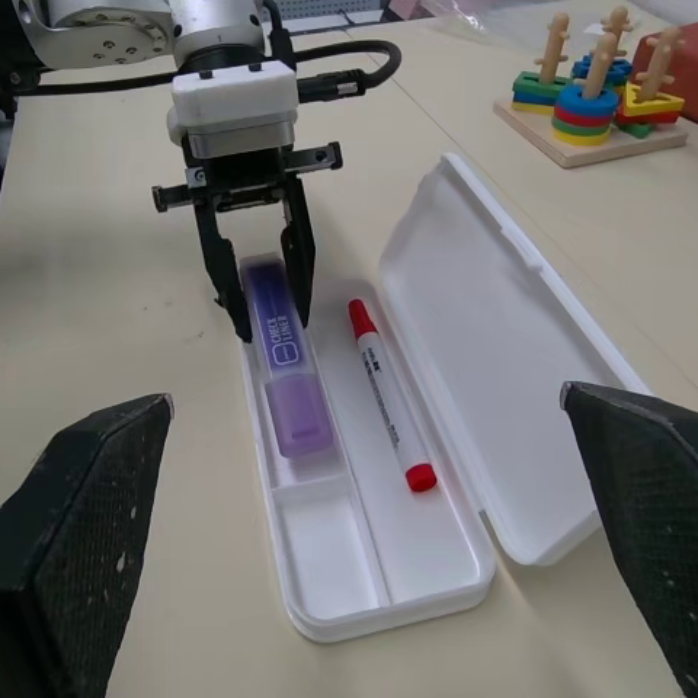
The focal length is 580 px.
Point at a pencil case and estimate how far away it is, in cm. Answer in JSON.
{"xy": [468, 364], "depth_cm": 27.5}
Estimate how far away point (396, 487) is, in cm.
27.1
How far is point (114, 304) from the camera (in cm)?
36.9
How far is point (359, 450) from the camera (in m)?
0.29
